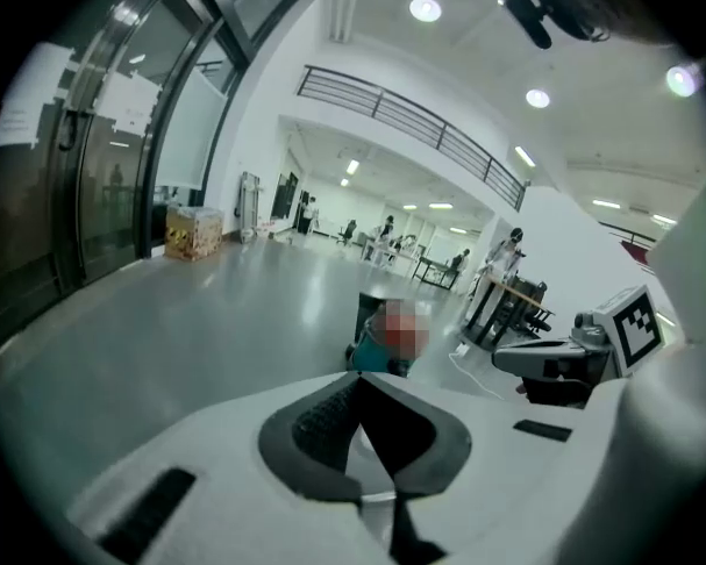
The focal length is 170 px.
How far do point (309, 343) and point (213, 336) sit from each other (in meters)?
0.581

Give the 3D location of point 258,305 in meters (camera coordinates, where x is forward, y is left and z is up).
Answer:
(1.268, 0.732, -0.174)

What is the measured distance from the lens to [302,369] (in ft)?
2.837

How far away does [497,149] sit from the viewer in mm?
3207

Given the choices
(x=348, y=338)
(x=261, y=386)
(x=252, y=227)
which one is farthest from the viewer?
(x=252, y=227)

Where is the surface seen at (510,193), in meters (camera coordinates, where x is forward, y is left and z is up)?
(3.626, -4.381, 2.539)

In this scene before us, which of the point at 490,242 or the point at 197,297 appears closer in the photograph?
the point at 197,297

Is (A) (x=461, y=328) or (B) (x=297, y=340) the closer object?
(B) (x=297, y=340)

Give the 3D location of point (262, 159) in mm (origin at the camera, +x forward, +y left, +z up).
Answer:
(2641, 1655, 2244)

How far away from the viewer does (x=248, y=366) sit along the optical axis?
0.754 metres

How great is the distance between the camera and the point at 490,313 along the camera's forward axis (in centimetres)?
234.4

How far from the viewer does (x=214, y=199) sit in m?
1.864

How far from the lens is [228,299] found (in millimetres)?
1184

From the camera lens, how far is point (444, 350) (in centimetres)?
145.4

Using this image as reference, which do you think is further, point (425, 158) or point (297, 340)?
point (425, 158)

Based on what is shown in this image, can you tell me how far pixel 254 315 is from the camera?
113.1 cm

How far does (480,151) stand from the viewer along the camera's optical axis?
3.150m

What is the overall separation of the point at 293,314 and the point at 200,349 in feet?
2.280

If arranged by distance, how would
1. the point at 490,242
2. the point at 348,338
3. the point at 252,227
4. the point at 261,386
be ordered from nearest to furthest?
the point at 261,386 < the point at 348,338 < the point at 252,227 < the point at 490,242

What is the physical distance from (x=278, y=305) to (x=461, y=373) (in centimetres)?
158.4

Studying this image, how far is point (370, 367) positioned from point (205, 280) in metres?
1.526

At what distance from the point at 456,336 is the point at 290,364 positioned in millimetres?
1832

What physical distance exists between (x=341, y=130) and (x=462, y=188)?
9.407ft
